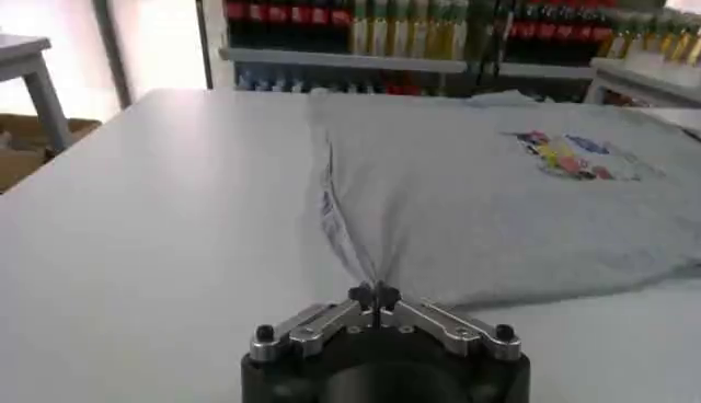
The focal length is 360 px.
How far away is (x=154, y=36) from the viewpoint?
1750 mm

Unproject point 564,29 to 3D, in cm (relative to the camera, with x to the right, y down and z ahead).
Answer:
(77.9, -64.8, 130.9)

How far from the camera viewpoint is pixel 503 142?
0.473 meters

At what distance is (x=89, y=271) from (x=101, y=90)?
213.2 cm

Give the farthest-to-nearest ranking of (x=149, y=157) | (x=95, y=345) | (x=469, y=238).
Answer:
(x=149, y=157), (x=469, y=238), (x=95, y=345)

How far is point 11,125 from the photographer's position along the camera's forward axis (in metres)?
1.869

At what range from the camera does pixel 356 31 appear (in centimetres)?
125.7

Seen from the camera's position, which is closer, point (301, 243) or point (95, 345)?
point (95, 345)

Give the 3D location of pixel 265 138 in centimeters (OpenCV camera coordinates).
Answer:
(-10.3, -8.1, 43.5)

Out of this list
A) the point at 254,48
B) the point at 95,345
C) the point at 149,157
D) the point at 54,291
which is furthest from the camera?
the point at 254,48

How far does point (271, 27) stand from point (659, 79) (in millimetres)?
1182

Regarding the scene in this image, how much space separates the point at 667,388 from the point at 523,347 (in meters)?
0.072

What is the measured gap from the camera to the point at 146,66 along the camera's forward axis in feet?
5.953

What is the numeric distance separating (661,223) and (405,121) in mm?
313

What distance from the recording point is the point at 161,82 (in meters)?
1.861

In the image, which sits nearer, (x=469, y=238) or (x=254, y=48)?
(x=469, y=238)

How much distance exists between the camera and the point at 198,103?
0.529 metres

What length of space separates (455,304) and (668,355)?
121mm

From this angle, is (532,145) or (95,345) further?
(532,145)

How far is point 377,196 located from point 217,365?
19.8 centimetres

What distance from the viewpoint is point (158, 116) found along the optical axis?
18.68 inches

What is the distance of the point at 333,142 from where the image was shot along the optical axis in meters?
0.434

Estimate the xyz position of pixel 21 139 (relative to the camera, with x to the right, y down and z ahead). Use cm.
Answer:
(-168.6, -34.0, 183.2)
